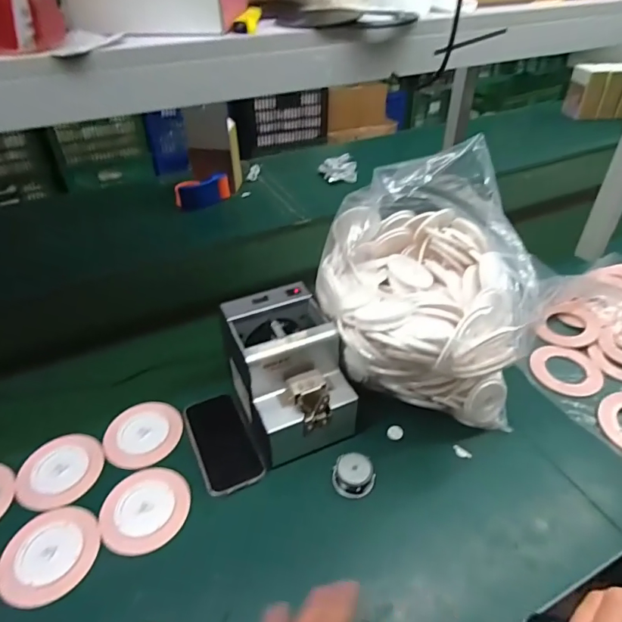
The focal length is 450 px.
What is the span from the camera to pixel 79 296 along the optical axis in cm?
99.4

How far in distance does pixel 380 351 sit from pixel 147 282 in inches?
29.67

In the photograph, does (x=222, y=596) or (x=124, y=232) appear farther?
(x=124, y=232)

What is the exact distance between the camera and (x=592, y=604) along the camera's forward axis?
0.831 feet

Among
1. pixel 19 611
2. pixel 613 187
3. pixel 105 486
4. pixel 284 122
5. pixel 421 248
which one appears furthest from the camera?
pixel 284 122

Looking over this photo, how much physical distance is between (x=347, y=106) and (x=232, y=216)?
1.735 metres

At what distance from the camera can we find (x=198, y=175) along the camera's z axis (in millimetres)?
1146

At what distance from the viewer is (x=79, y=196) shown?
4.055 feet

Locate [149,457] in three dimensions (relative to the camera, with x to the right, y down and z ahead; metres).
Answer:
(-0.212, 0.192, 0.591)

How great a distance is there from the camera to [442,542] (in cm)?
52.2

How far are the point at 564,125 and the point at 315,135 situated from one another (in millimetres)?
1272

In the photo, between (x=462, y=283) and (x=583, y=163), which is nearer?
(x=462, y=283)

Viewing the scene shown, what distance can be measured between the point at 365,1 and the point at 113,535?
0.714 m

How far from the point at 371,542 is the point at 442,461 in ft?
0.468

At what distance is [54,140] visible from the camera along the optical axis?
2181 millimetres

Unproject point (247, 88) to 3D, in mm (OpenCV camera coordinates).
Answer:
(-72, -252, 510)

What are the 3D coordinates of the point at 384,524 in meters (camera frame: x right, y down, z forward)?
(0.088, 0.254, 0.537)

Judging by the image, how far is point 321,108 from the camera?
2428 mm

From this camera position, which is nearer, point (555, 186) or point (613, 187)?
point (613, 187)

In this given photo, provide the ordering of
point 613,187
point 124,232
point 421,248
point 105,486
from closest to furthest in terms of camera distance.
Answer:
1. point 105,486
2. point 421,248
3. point 613,187
4. point 124,232

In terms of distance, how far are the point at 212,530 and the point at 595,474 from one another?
1.570 feet

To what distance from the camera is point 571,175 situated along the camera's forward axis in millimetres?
1247

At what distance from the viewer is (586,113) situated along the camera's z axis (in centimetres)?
160.6
